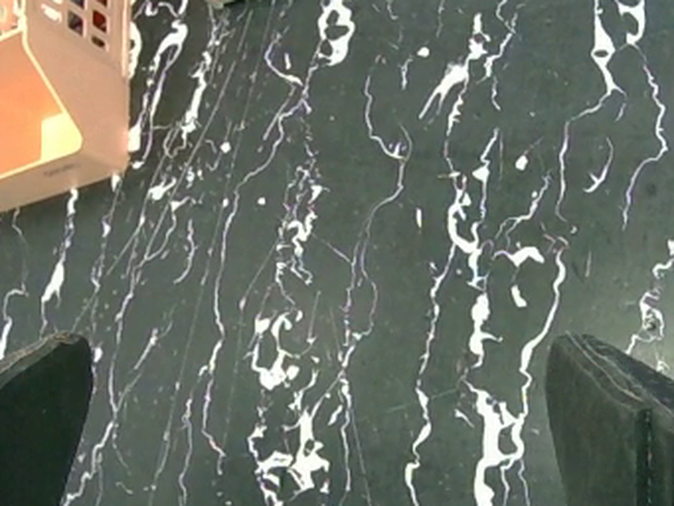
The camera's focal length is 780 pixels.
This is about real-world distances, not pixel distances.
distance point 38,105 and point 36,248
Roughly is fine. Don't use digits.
Ten centimetres.
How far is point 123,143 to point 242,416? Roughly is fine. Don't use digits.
Twenty-one centimetres.
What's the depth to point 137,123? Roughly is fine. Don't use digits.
Fifty-three centimetres.
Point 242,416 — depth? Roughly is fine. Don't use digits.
Forty-three centimetres.
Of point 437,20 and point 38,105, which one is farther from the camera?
Point 38,105.
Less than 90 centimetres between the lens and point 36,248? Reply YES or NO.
YES.
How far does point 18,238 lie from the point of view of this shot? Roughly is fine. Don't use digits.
Fifty-six centimetres.
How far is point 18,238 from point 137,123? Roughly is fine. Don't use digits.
Twelve centimetres.
